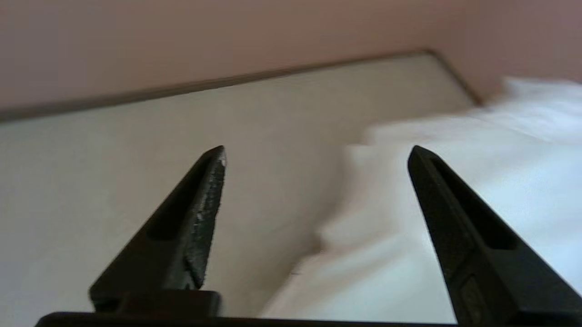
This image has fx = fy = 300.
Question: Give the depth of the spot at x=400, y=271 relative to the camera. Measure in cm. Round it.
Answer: 36 cm

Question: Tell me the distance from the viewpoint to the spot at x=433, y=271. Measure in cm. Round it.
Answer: 35 cm

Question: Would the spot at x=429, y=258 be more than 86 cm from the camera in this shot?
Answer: Nope

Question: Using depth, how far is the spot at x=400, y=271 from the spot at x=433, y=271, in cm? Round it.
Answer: 4 cm

